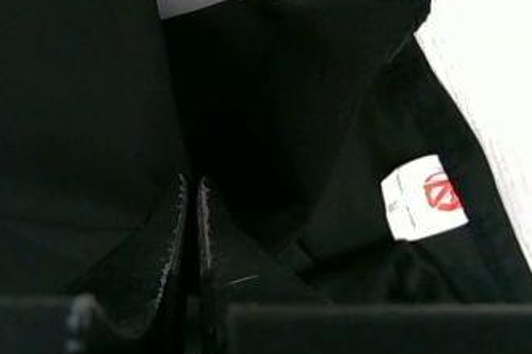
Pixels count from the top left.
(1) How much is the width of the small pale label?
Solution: 0.023 m
